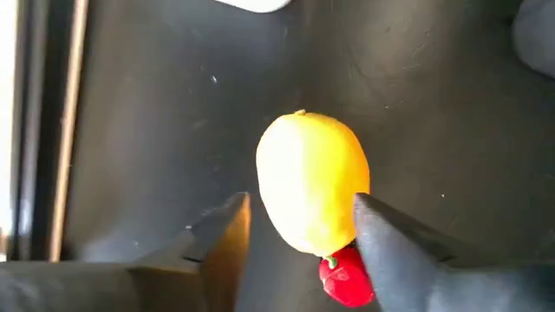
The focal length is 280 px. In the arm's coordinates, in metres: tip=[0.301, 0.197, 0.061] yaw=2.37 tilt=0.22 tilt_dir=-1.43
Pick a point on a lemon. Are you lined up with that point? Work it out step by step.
Lemon: pixel (313, 181)
Where the gripper would land: (306, 201)
Error right in the picture ≈ 0.002 m
Error up in the picture ≈ 0.008 m
Picture right, in the arm's axes = (cos(yaw), sin(yaw)) = (cos(2.37), sin(2.37)) = (-0.717, 0.697)
Picture up, in the arm's axes = (-sin(yaw), cos(yaw)) = (-0.697, -0.717)
Move = error right · picture right + error up · picture up = 0.002 · (-0.717, 0.697) + 0.008 · (-0.697, -0.717) = (-0.007, -0.004) m
New position = tip + move = (0.301, 0.197) + (-0.007, -0.004) = (0.294, 0.193) m
Length of the move = √((-0.007)² + (-0.004)²) = 0.008 m
Lined up (within 0.02 m)? 0.008 < 0.02, so yes
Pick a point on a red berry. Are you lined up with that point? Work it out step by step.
Red berry: pixel (344, 277)
Where the gripper would land: (306, 201)
Error right in the picture ≈ 0.019 m
Error up in the picture ≈ -0.058 m
Picture right, in the arm's axes = (cos(yaw), sin(yaw)) = (cos(2.37), sin(2.37)) = (-0.717, 0.697)
Picture up, in the arm's axes = (-sin(yaw), cos(yaw)) = (-0.697, -0.717)
Move = error right · picture right + error up · picture up = 0.019 · (-0.717, 0.697) + (-0.058) · (-0.697, -0.717) = (0.027, 0.055) m
New position = tip + move = (0.301, 0.197) + (0.027, 0.055) = (0.328, 0.252) m
Length of the move = √(0.027² + 0.055²) = 0.061 m
Lined up (within 0.02 m)? 0.061 ≥ 0.02, so no
